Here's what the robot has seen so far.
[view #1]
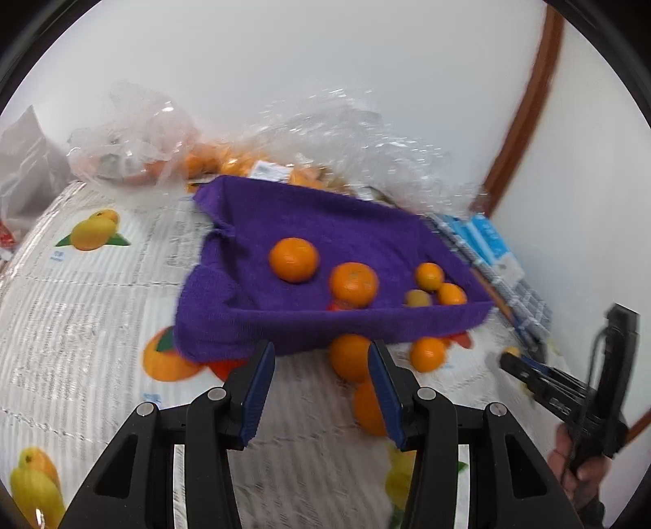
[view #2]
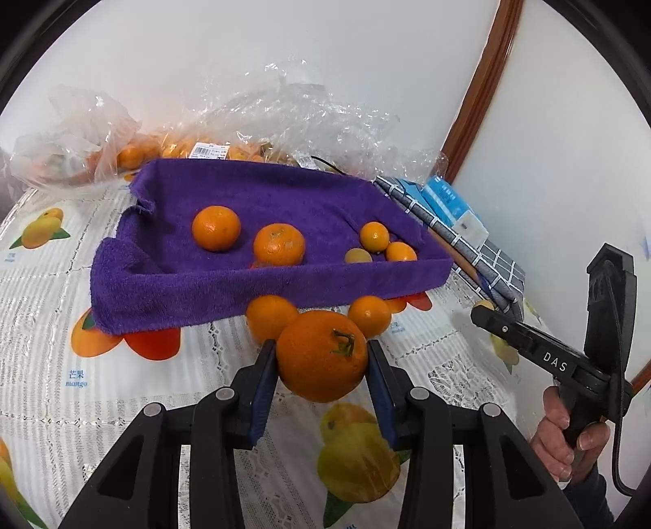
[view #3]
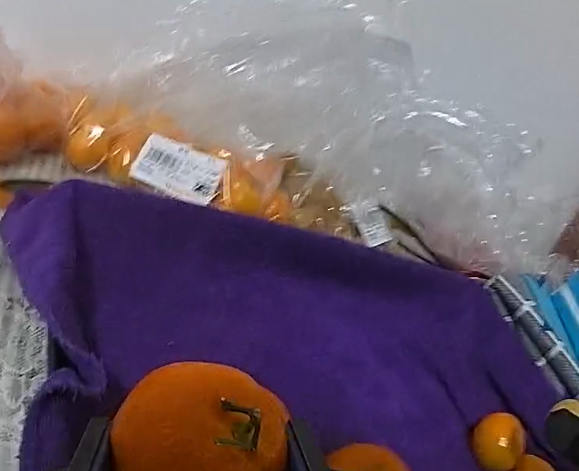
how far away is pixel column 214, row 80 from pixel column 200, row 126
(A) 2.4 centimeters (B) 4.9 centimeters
(B)
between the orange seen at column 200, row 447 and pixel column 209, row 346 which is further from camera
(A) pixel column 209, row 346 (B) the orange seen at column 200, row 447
(A)
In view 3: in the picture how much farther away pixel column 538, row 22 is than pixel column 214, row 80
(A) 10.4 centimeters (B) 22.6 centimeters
(A)
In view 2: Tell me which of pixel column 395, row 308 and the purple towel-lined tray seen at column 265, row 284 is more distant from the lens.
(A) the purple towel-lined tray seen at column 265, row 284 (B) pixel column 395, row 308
(B)
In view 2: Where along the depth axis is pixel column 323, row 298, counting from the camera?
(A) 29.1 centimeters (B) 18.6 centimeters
(B)
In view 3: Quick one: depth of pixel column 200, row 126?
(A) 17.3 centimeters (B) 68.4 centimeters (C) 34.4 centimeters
(C)
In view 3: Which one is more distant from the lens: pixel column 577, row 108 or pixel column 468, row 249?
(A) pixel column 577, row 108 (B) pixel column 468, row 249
(A)
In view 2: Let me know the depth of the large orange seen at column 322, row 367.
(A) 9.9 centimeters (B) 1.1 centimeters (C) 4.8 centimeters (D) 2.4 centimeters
(A)
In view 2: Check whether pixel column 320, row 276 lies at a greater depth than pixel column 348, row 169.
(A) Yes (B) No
(B)
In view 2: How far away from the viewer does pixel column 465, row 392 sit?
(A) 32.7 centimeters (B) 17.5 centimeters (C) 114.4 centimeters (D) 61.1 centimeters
(B)
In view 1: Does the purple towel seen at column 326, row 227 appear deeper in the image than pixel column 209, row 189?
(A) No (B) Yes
(B)
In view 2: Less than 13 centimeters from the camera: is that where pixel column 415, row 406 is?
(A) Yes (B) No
(A)
